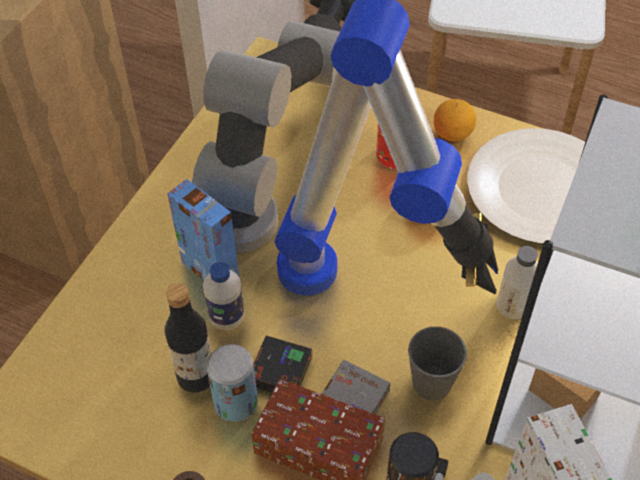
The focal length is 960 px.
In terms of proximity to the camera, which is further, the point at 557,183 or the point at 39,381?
the point at 557,183

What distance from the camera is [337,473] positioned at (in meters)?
1.344

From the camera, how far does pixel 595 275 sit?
4.257 feet

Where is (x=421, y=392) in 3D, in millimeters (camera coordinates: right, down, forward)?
(153, 229, 1450)

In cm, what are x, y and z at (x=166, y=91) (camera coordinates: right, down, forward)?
(-46.8, -45.3, 294.0)

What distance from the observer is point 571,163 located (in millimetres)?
1740

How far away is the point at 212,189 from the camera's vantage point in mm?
1539

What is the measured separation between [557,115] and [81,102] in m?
1.413

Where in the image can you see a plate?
(524, 180)

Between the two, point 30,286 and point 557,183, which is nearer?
point 557,183

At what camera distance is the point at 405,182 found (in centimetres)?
120.3

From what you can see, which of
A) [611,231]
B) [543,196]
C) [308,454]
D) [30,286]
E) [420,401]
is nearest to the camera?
[611,231]

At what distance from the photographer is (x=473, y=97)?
2912mm

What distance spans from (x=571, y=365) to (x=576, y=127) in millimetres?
1747

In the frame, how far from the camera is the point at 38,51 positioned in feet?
6.557

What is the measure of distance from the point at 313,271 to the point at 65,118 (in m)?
0.898

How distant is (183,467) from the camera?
1.401 m

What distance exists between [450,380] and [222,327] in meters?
0.375
